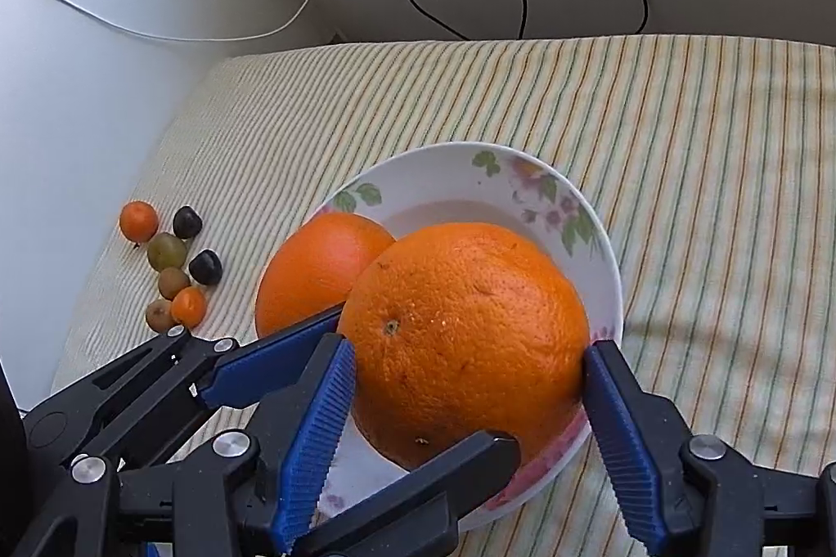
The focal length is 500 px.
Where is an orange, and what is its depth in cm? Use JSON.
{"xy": [466, 329], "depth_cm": 10.7}
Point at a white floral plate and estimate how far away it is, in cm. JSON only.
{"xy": [448, 181], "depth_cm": 24.6}
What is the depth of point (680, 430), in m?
0.08
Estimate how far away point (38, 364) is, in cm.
37.9
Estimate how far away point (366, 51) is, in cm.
37.4
